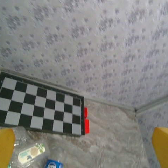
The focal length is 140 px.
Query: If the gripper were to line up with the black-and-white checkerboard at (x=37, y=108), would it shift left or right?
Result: Left
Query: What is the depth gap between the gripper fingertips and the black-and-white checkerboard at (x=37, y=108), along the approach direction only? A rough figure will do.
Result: 34 centimetres
